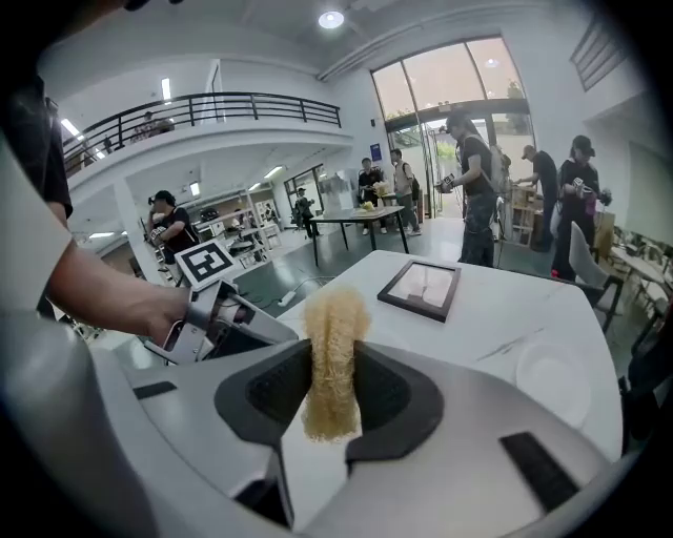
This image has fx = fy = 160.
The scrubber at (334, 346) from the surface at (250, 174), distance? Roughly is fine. The segment joining the scrubber at (334, 346) and the surface at (250, 174) has a length of 5.4 m.
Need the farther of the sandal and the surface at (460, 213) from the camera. I don't see a sandal.
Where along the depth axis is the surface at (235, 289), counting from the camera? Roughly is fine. Relative to the camera, the surface at (235, 289) sits at a depth of 0.2 m.
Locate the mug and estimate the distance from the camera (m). I can't tell, because I don't see any mug.
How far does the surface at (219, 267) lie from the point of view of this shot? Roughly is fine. Seen from the camera, the surface at (219, 267) lies at a depth of 0.2 m.
